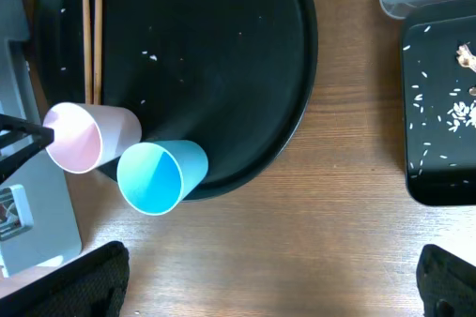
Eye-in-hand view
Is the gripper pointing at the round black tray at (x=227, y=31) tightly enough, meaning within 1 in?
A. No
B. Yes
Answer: A
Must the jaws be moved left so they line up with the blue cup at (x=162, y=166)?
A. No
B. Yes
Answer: B
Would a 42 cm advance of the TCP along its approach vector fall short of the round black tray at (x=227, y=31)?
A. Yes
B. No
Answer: B
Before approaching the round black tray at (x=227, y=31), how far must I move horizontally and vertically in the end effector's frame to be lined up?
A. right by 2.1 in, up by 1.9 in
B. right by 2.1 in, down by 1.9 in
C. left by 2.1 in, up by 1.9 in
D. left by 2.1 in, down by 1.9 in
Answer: C
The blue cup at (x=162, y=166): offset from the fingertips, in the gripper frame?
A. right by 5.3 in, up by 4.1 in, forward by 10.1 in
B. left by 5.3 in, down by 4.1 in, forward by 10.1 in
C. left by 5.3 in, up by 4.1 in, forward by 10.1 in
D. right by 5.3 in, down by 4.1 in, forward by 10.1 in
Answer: B
